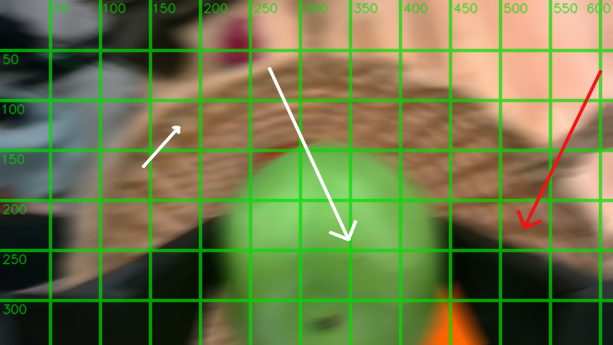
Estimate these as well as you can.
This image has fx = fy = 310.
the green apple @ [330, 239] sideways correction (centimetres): left: 0.4
